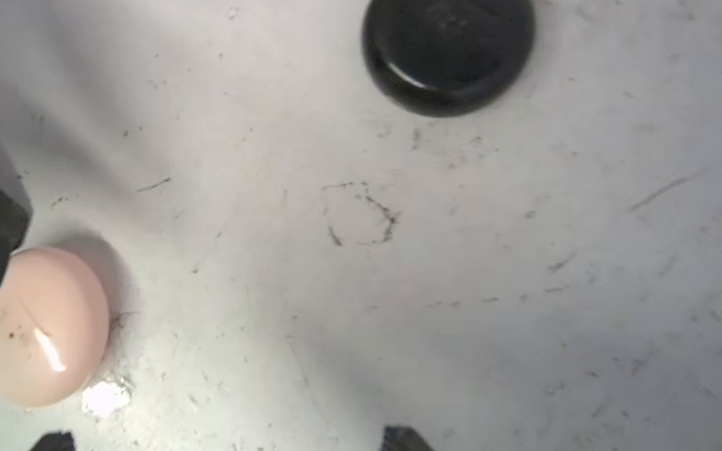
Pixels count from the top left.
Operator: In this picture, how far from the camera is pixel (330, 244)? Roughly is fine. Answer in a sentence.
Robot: Pixel (330, 244) appears at a camera distance of 168 mm.
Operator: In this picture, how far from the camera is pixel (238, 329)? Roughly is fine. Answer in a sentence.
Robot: Pixel (238, 329) appears at a camera distance of 165 mm.
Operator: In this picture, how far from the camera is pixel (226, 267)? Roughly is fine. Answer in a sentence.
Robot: Pixel (226, 267) appears at a camera distance of 167 mm.
